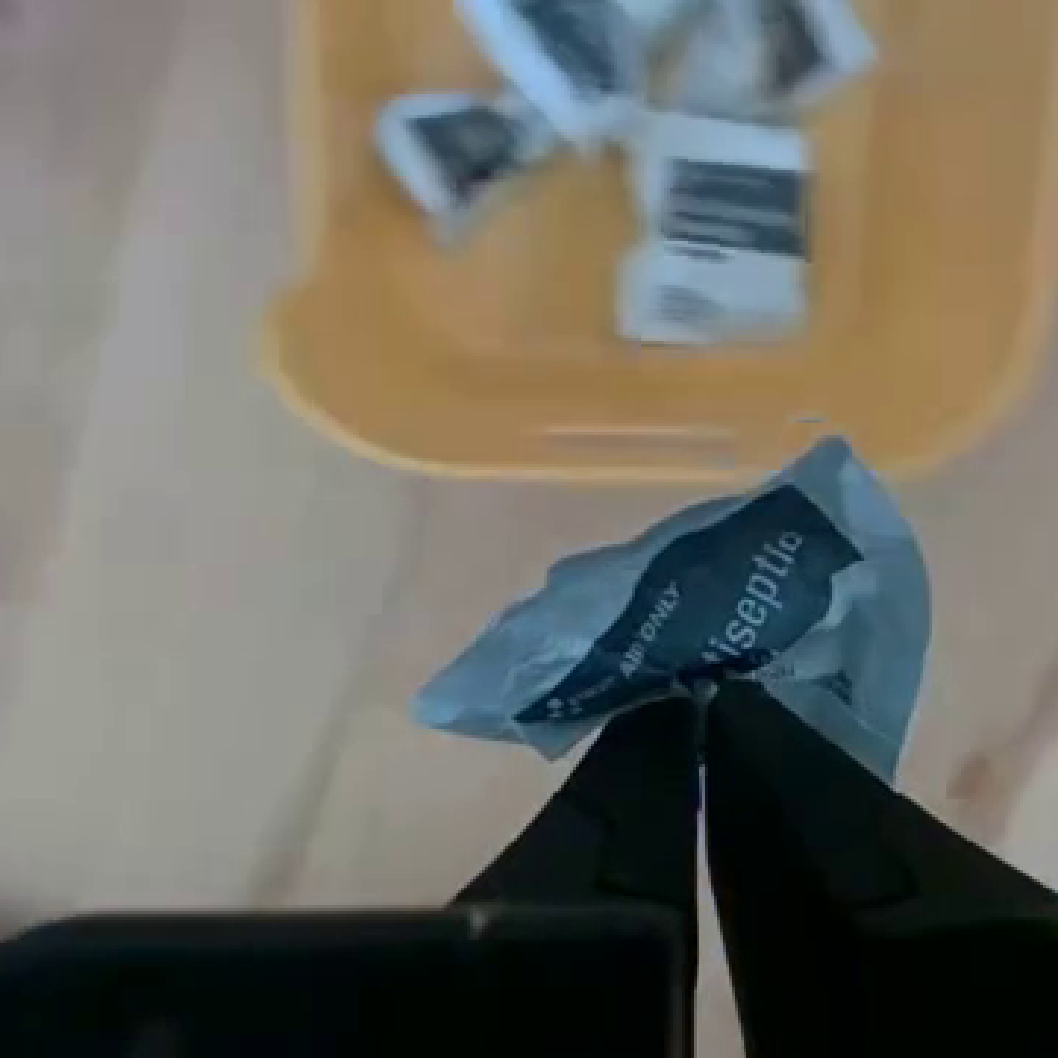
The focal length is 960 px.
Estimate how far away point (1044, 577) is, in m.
0.27
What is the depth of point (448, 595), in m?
0.26
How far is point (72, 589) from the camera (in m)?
0.26
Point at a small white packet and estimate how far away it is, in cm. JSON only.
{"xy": [459, 142], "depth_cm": 22.1}
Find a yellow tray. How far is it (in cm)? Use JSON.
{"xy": [454, 362], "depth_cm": 23.1}
